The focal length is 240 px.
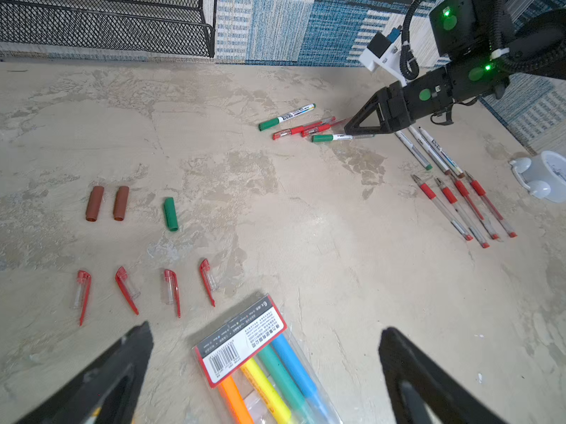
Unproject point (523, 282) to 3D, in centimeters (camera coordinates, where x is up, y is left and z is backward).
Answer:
(-10.6, -38.9, -42.3)

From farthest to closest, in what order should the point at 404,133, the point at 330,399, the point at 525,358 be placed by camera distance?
the point at 404,133
the point at 525,358
the point at 330,399

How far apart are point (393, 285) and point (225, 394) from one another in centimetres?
25.1

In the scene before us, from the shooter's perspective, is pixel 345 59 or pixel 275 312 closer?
pixel 275 312

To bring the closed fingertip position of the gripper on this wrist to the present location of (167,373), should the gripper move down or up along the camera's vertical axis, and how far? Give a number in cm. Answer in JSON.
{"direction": "down", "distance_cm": 10.0}

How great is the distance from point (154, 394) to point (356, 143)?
0.462m

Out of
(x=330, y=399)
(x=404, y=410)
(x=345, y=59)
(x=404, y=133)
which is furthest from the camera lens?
(x=345, y=59)

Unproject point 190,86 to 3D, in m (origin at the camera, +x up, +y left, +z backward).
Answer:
(0.218, 0.172, -0.421)

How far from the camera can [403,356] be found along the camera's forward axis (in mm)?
90

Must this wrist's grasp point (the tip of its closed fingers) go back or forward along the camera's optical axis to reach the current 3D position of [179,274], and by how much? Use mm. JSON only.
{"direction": "forward", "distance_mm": 178}

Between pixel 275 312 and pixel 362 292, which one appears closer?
pixel 275 312

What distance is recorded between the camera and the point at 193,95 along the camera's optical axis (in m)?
0.412

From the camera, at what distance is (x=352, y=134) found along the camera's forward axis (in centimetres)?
43.9

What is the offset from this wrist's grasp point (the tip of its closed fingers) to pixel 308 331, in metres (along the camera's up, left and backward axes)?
(-0.084, -0.037, -0.192)

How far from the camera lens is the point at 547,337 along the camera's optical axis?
38.5 cm

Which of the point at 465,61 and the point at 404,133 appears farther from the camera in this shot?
the point at 404,133

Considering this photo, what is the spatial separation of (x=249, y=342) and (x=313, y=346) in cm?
7.9

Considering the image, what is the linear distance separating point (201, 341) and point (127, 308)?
87mm

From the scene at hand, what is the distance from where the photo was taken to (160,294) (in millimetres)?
258

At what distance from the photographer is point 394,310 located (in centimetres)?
33.2

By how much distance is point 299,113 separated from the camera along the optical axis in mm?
456

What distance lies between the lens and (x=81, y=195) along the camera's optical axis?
0.917ft

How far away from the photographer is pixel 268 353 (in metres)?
0.251

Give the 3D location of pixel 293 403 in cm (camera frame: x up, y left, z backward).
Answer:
(-17.5, -0.9, -24.0)

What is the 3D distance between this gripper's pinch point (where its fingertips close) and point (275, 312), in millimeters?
182

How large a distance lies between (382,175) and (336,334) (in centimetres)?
27.9

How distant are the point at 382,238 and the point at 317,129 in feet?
0.701
